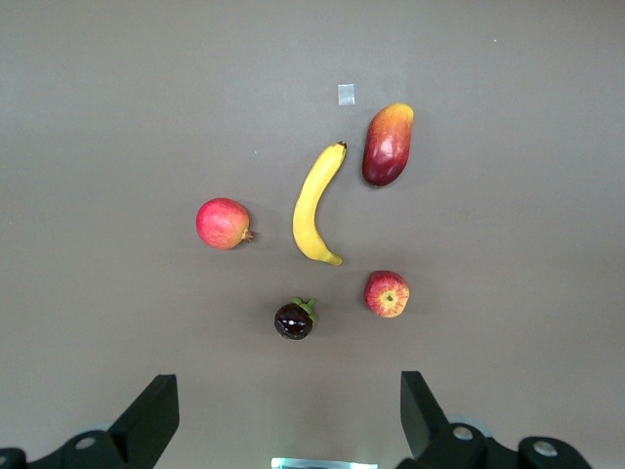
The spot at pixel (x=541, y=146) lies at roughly 571 millimeters from the camera.
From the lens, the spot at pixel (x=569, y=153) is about 572 millimeters away.
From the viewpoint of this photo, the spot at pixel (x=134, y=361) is 665 millimeters away.
